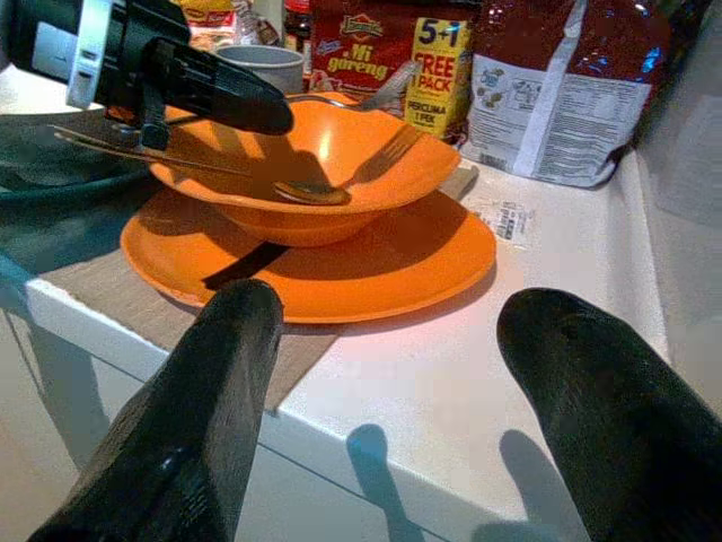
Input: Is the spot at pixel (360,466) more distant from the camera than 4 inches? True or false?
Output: True
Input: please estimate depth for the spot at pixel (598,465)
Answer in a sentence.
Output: Along the camera's viewing axis, the spot at pixel (598,465) is 2.8 inches out.
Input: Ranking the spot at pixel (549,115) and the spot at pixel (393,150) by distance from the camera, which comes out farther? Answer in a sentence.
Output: Comparing how far the spot at pixel (549,115) and the spot at pixel (393,150) are from the camera, the farther is the spot at pixel (549,115).
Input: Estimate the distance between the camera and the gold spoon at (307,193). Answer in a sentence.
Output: Along the camera's viewing axis, the gold spoon at (307,193) is 13.4 inches out.
